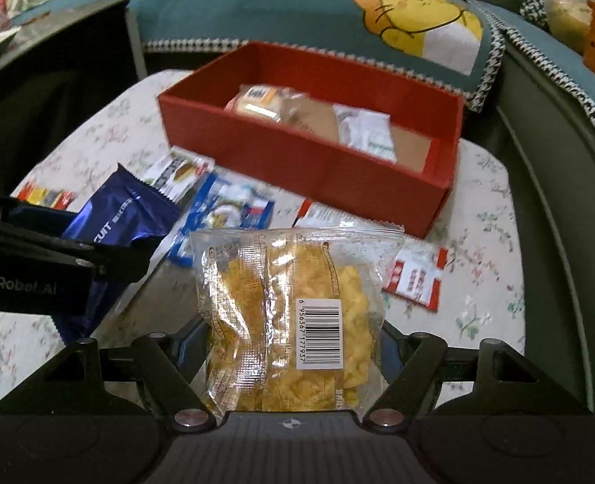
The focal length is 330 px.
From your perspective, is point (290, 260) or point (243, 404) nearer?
point (243, 404)

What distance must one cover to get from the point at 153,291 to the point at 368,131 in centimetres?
25.4

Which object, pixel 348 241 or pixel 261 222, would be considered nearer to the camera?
pixel 348 241

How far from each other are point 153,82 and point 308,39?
27.0 cm

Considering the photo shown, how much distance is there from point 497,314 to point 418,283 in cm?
8.2

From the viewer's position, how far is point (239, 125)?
10.59 inches

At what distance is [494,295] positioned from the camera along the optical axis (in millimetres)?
249

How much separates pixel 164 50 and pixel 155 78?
148 mm

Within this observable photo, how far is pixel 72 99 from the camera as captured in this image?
0.50 metres

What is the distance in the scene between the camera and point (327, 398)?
104 mm

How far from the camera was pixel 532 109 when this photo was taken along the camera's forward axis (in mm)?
369

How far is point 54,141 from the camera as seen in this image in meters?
0.50

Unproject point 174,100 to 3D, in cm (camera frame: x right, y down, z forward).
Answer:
(-11.7, -13.5, 28.0)

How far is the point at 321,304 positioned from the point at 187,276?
0.17 metres

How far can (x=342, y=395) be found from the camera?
0.11 metres

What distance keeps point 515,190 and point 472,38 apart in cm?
26.0

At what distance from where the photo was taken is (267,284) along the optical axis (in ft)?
0.40

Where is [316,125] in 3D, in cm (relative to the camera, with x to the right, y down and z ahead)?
(2.2, -13.8, 37.3)

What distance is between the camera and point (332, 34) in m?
0.48

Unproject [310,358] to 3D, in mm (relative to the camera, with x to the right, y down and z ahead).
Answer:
(4, 39, 107)

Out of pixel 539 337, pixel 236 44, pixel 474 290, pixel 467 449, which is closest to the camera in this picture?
pixel 467 449

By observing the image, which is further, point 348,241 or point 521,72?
point 521,72

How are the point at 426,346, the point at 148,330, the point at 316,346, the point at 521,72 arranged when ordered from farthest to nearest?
the point at 521,72, the point at 148,330, the point at 316,346, the point at 426,346
